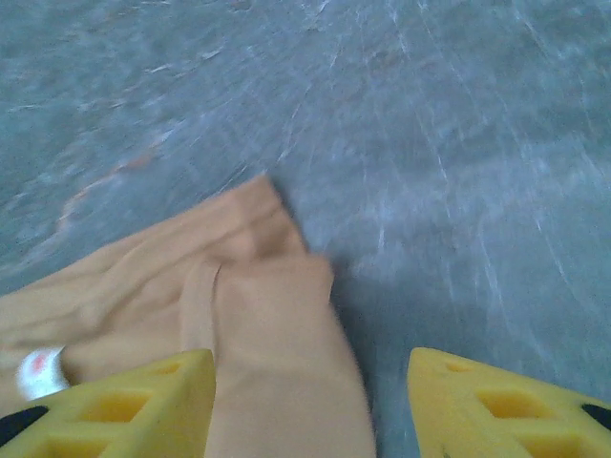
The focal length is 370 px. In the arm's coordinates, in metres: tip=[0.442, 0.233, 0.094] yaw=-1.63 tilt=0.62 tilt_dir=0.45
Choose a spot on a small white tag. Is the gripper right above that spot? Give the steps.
Small white tag: at (41, 379)
Where the gripper would land: (365, 319)
Gap right in the picture ≈ -0.145 m
Gap up in the picture ≈ -0.030 m
Picture right, in the arm's axes = (cos(yaw), sin(yaw)) = (cos(-1.63), sin(-1.63)) = (-0.059, -0.998)
Picture up, in the arm's axes = (-sin(yaw), cos(yaw)) = (0.998, -0.059)
Move = gap right × picture right + gap up × picture up = -0.145 × (-0.059, -0.998) + (-0.030) × (0.998, -0.059) = (-0.021, 0.146) m
Goal = tip + move = (0.442, 0.233) + (-0.021, 0.146) = (0.421, 0.379) m
Length of the move = √((-0.021)² + 0.146²) = 0.148 m
Lined up (within 0.02 m)? 0.148 ≥ 0.02, so no
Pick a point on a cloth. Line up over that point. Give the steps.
Cloth: at (221, 277)
Where the gripper would land: (365, 319)
Gap right in the picture ≈ -0.050 m
Gap up in the picture ≈ 0.020 m
Picture right, in the arm's axes = (cos(yaw), sin(yaw)) = (cos(-1.63), sin(-1.63)) = (-0.059, -0.998)
Picture up, in the arm's axes = (-sin(yaw), cos(yaw)) = (0.998, -0.059)
Move = gap right × picture right + gap up × picture up = -0.050 × (-0.059, -0.998) + 0.020 × (0.998, -0.059) = (0.023, 0.049) m
Goal = tip + move = (0.442, 0.233) + (0.023, 0.049) = (0.465, 0.282) m
Length of the move = √(0.023² + 0.049²) = 0.054 m
Lined up before moving (within 0.02 m)? 0.054 ≥ 0.02, so no
